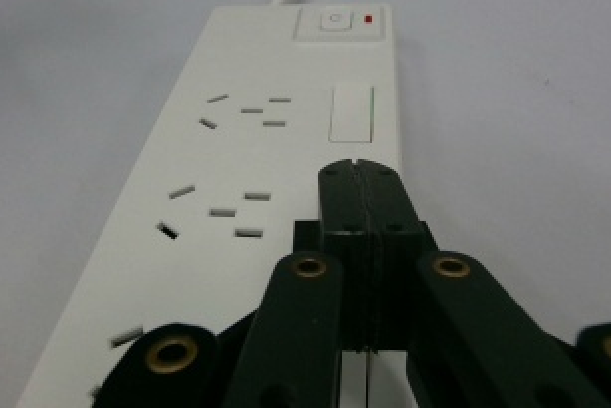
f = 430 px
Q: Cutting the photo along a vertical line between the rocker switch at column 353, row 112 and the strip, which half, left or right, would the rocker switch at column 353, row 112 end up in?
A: right
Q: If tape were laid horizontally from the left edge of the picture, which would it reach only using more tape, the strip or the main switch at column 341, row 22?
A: the main switch
